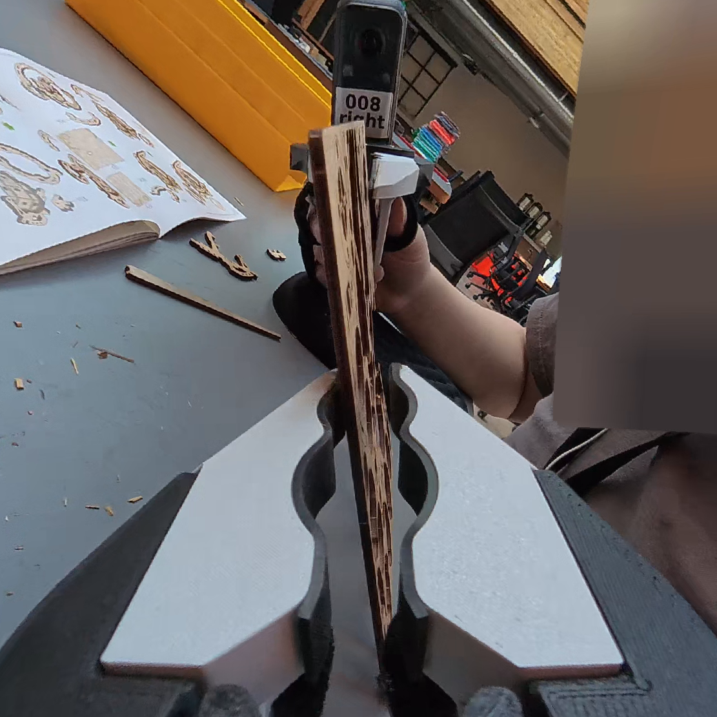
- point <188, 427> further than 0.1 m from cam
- yep
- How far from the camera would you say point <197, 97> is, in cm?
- Maybe 57.3 cm.
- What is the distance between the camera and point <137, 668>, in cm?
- The depth is 6.1 cm.
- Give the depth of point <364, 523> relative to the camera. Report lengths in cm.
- Around 13.3 cm.
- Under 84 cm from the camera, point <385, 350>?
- yep
